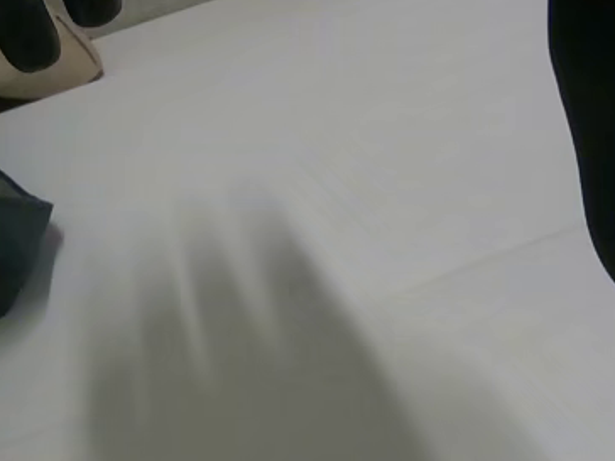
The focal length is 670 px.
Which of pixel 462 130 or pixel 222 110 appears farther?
pixel 222 110

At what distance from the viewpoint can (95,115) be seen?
0.451m

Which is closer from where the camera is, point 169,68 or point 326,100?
point 326,100

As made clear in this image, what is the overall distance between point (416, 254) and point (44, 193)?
22.1 cm

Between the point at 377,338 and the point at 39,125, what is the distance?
343 mm

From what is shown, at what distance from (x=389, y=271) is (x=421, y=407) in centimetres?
6.4

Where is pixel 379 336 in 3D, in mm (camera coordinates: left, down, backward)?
(-23, 34, -212)

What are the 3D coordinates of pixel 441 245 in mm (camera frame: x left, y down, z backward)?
(-49, 5, -244)

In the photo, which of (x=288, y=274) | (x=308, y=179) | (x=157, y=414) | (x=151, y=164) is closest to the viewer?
(x=157, y=414)

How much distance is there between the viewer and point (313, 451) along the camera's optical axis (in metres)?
0.182

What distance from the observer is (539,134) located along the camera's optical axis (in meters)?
0.292

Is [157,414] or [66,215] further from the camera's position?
[66,215]

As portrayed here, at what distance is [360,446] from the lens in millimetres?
180

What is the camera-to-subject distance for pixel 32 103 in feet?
1.686

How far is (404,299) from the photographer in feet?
0.735

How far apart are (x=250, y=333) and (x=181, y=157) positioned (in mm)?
159

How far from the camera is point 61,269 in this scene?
11.44 inches

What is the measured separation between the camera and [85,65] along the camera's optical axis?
1.731 feet

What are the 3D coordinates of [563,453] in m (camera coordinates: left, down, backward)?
(-0.063, 0.055, -0.164)

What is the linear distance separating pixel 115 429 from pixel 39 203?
0.383 ft

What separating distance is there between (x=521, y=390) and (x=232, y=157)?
0.675ft

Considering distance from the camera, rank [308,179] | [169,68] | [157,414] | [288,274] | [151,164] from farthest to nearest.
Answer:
1. [169,68]
2. [151,164]
3. [308,179]
4. [288,274]
5. [157,414]

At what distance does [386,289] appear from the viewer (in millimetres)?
230
